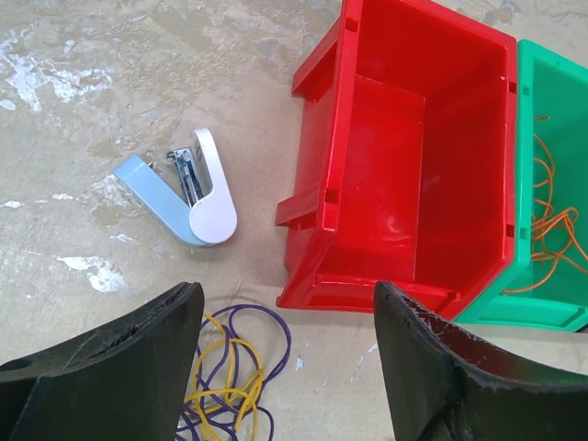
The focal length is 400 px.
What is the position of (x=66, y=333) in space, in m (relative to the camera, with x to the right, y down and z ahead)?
(-0.119, 0.059, 0.208)

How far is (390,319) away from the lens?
0.119m

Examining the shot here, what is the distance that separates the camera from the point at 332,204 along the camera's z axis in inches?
7.20

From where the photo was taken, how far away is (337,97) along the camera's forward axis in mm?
190

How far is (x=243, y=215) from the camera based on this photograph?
0.814 feet

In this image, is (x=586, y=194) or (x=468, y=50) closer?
(x=468, y=50)

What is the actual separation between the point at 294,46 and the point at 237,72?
0.156ft

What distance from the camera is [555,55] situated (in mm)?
248

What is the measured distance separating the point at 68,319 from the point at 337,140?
16.7 centimetres

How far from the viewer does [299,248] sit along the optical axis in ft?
0.743

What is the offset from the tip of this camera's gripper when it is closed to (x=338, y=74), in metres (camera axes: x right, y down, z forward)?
(0.025, -0.098, 0.045)

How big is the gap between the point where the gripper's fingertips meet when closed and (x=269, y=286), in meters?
0.102

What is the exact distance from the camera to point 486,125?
242 mm

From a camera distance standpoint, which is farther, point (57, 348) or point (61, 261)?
point (61, 261)

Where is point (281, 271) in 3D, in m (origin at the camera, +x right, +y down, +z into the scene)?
(-0.008, 0.033, 0.252)

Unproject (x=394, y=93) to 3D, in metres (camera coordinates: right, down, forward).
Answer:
(0.076, -0.096, 0.297)

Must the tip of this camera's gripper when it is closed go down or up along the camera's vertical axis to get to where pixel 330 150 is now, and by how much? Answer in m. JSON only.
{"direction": "up", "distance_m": 0.059}

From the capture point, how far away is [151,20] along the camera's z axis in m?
0.242

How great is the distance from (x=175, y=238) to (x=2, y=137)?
0.101 meters

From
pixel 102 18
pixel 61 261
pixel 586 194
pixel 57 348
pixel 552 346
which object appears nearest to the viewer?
pixel 57 348

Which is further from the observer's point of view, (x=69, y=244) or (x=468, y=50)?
(x=468, y=50)

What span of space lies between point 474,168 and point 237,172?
5.91 inches

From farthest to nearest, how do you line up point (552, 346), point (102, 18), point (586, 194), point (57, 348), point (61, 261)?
point (552, 346)
point (586, 194)
point (102, 18)
point (61, 261)
point (57, 348)

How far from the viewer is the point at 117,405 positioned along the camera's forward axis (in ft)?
0.269

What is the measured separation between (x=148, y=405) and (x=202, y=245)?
13.2 cm

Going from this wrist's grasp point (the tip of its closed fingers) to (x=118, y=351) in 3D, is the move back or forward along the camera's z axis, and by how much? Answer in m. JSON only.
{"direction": "back", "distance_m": 0.065}

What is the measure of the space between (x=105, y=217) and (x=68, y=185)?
2.5 cm
